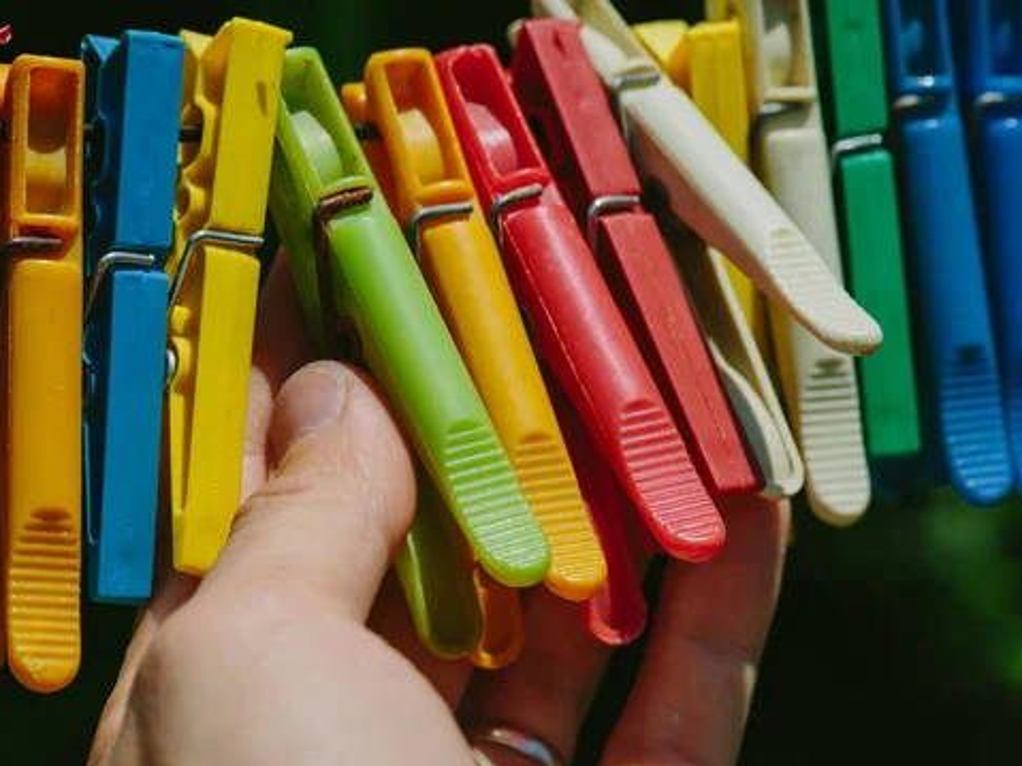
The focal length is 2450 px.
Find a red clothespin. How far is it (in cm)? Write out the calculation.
Pixel: (577, 310)
Opposite edges: (453, 50), (696, 557)
Size in the image = sqrt((696 - 453)**2 + (557 - 50)**2) = 562 px
Physical size ~ 6.8 cm
Distance = focal length * physical size / size in the image = 2450 * 6.8 / 562 = 29.6 cm
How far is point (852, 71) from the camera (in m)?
0.32
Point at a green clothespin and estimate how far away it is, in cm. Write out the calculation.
Pixel: (397, 355)
Opposite edges: (286, 52), (478, 628)
Size in the image = sqrt((478 - 286)**2 + (628 - 52)**2) = 607 px
Physical size ~ 7.2 cm
Distance = focal length * physical size / size in the image = 2450 * 7.2 / 607 = 29.1 cm
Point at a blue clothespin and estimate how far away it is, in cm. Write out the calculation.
Pixel: (129, 299)
Opposite edges: (120, 602), (133, 30)
Size in the image = sqrt((133 - 120)**2 + (602 - 30)**2) = 572 px
Physical size ~ 6.6 cm
Distance = focal length * physical size / size in the image = 2450 * 6.6 / 572 = 28.3 cm
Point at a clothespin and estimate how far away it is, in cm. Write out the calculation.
Pixel: (39, 368)
Opposite edges: (39, 56), (39, 688)
Size in the image = 688 - 56 = 632 px
Physical size ~ 7.2 cm
Distance = focal length * physical size / size in the image = 2450 * 7.2 / 632 = 27.9 cm
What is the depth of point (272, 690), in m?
0.27
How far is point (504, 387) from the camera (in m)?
0.29
